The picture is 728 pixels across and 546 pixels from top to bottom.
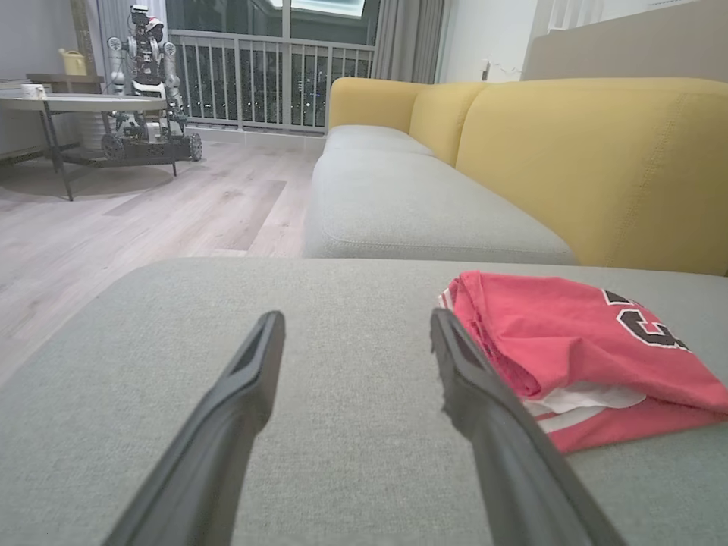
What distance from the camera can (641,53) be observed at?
3.382 ft

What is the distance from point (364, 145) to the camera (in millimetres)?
1668

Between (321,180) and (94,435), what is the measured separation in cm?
96.1

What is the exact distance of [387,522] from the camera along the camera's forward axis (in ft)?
0.73

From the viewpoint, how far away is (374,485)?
238mm

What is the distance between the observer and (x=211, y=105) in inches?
140.53

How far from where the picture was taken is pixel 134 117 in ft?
8.14

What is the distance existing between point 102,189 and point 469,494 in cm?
238.2

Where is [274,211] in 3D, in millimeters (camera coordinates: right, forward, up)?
(-459, 1861, 317)

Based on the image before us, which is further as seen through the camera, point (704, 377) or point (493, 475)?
point (704, 377)

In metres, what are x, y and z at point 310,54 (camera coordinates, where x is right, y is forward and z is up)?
(-0.517, 3.453, 2.111)

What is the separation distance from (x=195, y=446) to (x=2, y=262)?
1.67 m

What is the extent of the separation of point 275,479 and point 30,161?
3.24 meters

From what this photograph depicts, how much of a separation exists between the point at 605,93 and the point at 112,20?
3.56 metres

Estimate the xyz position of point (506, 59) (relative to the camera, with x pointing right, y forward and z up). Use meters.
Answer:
(0.762, 1.937, 1.143)

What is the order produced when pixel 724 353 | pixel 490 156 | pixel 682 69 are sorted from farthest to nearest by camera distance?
pixel 490 156 > pixel 682 69 > pixel 724 353

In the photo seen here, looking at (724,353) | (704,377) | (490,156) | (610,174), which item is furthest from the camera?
(490,156)

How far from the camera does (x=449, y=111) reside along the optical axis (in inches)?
71.28

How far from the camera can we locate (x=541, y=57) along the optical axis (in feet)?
5.12

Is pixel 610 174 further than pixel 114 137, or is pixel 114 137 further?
pixel 114 137

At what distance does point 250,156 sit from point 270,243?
72.74 inches

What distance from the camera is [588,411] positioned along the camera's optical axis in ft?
0.92
